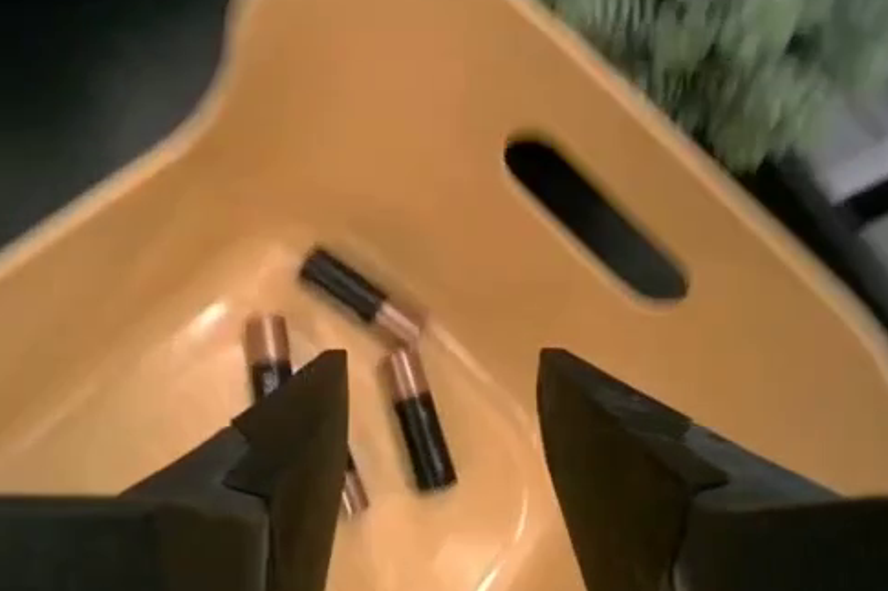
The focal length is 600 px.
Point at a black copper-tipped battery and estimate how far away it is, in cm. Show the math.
Pixel: (431, 456)
Opposite edges: (397, 350), (439, 487)
Size in pixels = sqrt((439 - 397)**2 + (487 - 350)**2) = 143 px
Physical size ~ 4.5 cm
Depth = focal length * physical size / size in pixels = 600 * 4.5 / 143 = 18.9 cm
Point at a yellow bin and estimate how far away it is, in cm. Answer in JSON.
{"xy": [55, 376], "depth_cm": 16.3}
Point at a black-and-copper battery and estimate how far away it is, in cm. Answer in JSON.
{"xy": [268, 335], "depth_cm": 19.0}
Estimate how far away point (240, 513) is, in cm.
5.5
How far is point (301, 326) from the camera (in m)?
0.20
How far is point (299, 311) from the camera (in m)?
0.20
